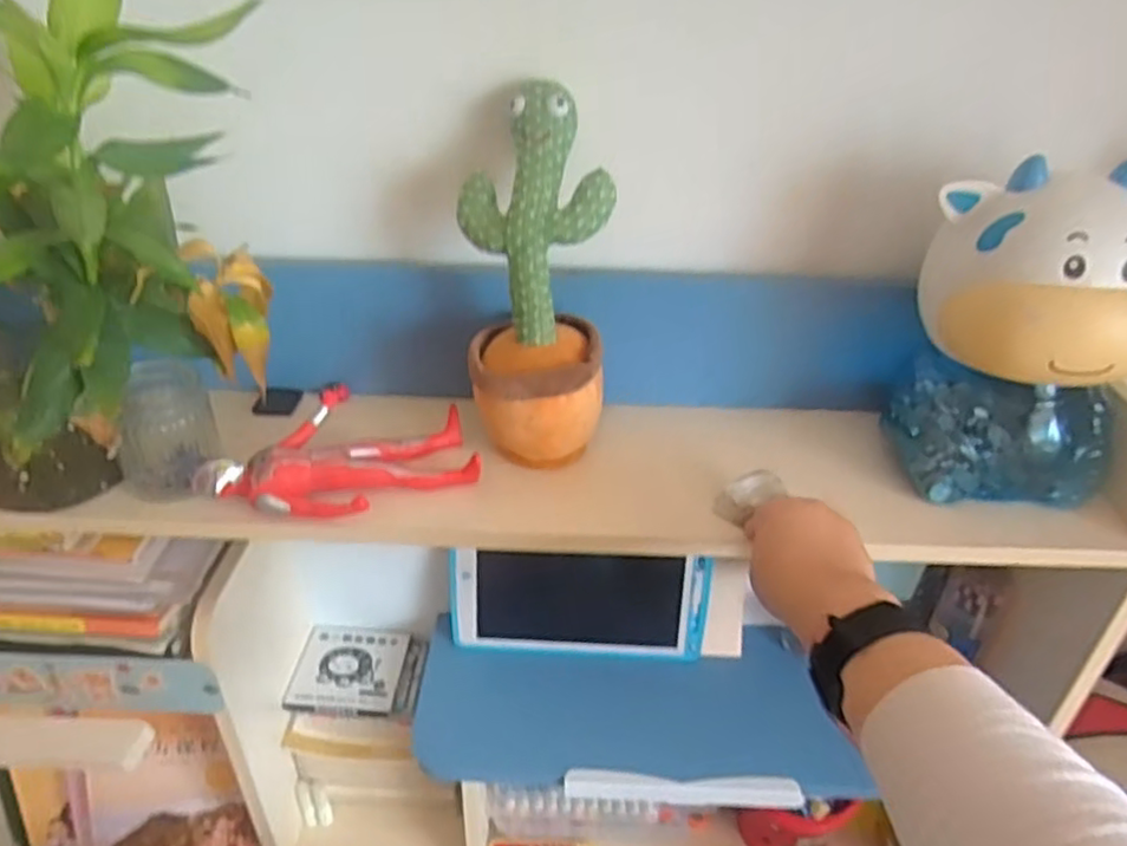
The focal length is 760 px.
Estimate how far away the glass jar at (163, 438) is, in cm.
60.7
